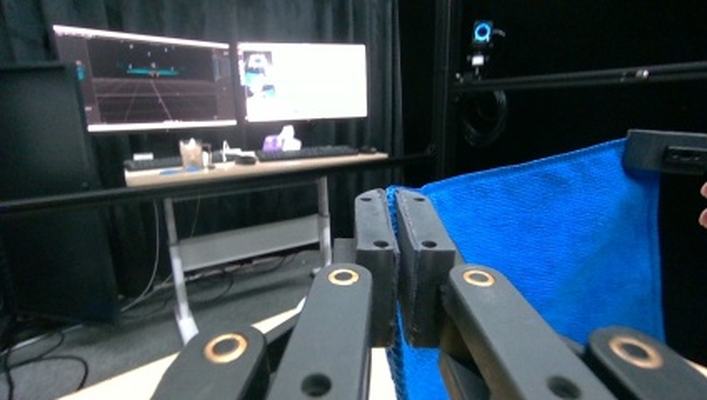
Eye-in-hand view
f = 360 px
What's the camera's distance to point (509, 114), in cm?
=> Around 144 cm
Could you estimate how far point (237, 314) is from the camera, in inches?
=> Around 68 in
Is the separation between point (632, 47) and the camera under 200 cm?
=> Yes
